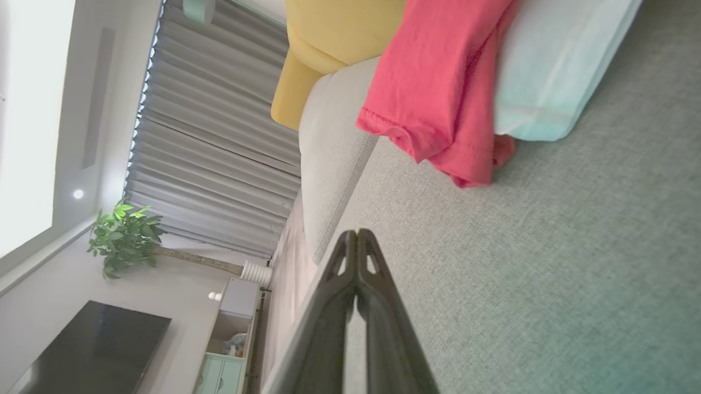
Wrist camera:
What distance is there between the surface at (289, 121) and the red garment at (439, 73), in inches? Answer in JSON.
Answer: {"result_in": 117.0}
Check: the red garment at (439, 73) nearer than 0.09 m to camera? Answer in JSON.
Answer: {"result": false}
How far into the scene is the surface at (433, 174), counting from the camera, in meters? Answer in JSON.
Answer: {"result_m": 0.223}
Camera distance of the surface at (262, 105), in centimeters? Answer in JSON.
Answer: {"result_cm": 350.1}
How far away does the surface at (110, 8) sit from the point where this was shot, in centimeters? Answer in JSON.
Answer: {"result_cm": 269.3}
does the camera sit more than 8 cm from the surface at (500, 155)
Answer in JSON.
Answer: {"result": true}
